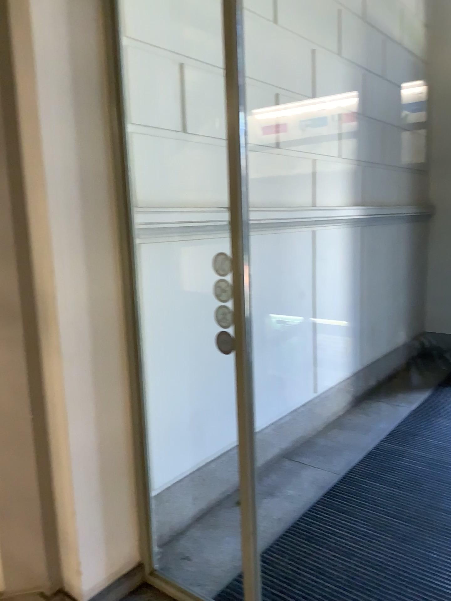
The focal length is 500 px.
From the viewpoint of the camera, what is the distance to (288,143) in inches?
141

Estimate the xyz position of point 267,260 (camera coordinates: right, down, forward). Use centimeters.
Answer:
(30, -23, 346)

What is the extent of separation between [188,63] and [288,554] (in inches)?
106

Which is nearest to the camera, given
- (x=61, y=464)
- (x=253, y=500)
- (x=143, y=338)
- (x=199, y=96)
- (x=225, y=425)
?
(x=253, y=500)

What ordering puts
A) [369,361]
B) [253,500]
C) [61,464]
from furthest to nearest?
[369,361], [61,464], [253,500]

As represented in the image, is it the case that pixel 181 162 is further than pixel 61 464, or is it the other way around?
pixel 181 162

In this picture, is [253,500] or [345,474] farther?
[345,474]

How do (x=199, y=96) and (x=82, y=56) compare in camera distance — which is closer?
(x=82, y=56)

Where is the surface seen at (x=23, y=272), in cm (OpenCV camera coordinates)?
(-87, -9, 216)

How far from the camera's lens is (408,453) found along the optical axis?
3.67 metres

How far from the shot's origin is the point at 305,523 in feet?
9.52

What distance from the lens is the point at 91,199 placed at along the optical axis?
2.15 meters

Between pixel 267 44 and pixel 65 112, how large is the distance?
1.79 meters

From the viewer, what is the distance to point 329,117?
3992mm

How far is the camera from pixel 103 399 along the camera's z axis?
229 centimetres

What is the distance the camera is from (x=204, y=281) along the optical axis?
9.67ft

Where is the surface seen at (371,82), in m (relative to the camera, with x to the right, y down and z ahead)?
(1.32, -1.90, 4.48)

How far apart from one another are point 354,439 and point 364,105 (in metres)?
2.87

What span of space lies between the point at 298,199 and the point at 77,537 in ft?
8.71

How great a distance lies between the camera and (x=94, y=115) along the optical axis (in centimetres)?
212

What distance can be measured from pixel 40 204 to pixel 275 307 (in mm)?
1986

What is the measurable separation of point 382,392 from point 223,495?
2393mm

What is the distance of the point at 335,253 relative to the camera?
4.29 meters
